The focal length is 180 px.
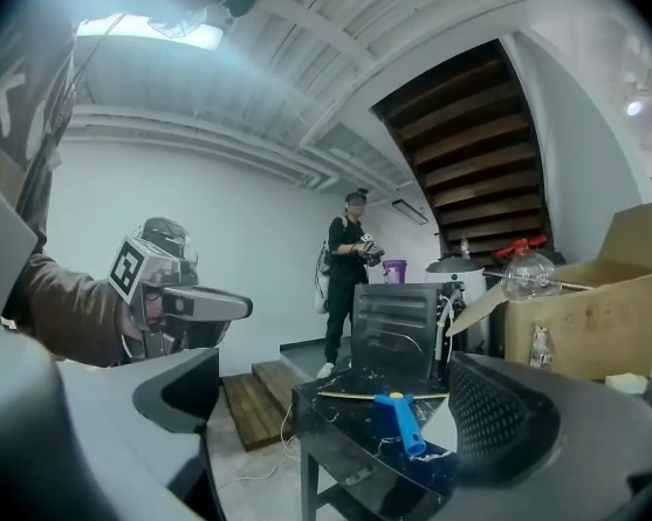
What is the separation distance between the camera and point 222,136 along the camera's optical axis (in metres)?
1.47

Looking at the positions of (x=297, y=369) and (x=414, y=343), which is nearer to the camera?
(x=414, y=343)

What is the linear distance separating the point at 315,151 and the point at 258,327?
6.869ft

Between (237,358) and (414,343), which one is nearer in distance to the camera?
(414,343)

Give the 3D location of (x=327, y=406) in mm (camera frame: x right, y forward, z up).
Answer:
(2, 311, -312)

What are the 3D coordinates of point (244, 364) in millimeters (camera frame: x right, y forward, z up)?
(-924, 1702, -1164)

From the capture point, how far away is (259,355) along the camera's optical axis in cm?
183.0

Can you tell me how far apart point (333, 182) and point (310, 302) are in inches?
66.21

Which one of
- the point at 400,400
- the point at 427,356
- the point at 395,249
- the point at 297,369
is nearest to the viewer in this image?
the point at 400,400

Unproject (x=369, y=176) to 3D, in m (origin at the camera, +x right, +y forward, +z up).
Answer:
(0.611, 2.355, 1.199)

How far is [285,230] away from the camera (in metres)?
2.23

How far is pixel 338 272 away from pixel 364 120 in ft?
4.86

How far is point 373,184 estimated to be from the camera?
241.8 centimetres

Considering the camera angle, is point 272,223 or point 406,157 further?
point 272,223

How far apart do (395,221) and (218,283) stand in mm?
3574

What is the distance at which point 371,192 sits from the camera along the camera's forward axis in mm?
2876

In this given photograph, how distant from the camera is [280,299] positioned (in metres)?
2.09

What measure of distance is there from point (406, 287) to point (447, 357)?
385mm

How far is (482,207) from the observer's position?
1.61 m

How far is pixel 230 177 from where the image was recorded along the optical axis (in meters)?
1.84

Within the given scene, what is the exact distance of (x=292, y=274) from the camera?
7.306ft

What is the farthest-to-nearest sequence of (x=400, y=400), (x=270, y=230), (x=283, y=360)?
(x=270, y=230), (x=283, y=360), (x=400, y=400)

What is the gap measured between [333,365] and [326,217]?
6.638 ft
